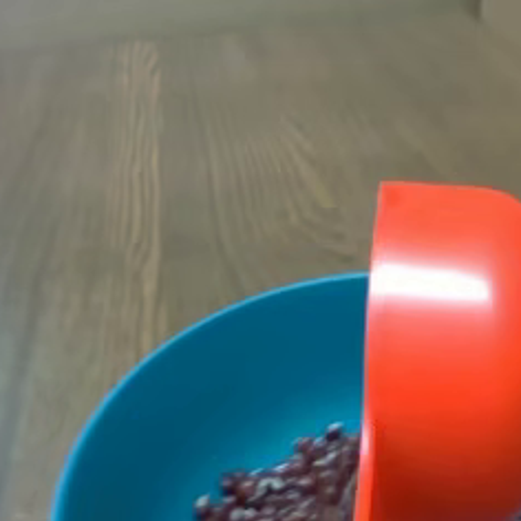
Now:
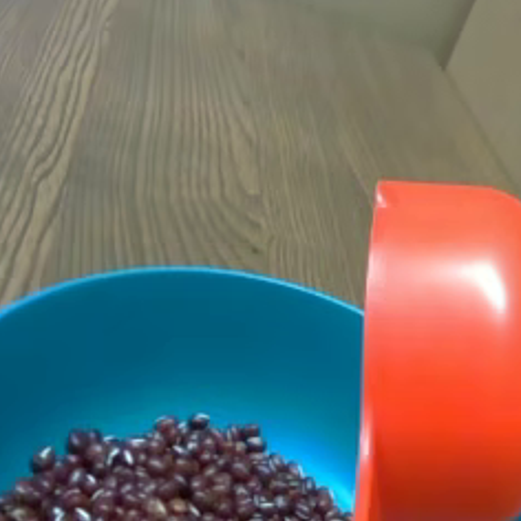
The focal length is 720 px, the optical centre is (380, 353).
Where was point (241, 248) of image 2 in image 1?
[334, 262]
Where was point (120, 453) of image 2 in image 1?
[269, 482]
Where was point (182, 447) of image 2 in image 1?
[322, 460]
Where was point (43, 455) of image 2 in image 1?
[201, 504]
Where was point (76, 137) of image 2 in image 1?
[160, 219]
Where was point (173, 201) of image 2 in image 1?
[260, 243]
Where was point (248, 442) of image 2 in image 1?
hidden
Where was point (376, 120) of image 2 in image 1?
[427, 95]
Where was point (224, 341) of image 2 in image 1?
[328, 349]
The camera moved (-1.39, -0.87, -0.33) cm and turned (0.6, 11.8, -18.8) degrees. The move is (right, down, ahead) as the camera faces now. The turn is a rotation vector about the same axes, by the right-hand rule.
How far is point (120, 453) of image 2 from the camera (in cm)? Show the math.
In image 1: (269, 482)
Lens distortion: small
With the camera's turn undone = (269, 482) rotated by (-0.6, -11.8, 18.8) degrees = (72, 427)
Parallax in x = 72 − 120 = -48 px
Pixels from centre = 72 − 380 = -308 px
Depth = (focal length × move right − pixels from centre × move ahead) / parallax = (720 × (-1.39) − (-308) × (-0.33)) / (-48) = (-1000.8 − 101.64) / (-48) = -1102.44 / (-48) = 23.0 cm
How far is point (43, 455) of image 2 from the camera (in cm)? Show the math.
In image 1: (201, 504)
Lens distortion: small
With the camera's turn undone = (201, 504) rotated by (-0.6, -11.8, 18.8) degrees = (-11, 428)
Parallax in x = -11 − 43 = -54 px
Pixels from centre = -11 − 380 = -391 px
Depth = (focal length × move right − pixels from centre × move ahead) / parallax = (720 × (-1.39) − (-391) × (-0.33)) / (-54) = (-1000.8 − 129.03) / (-54) = -1129.83 / (-54) = 20.9 cm
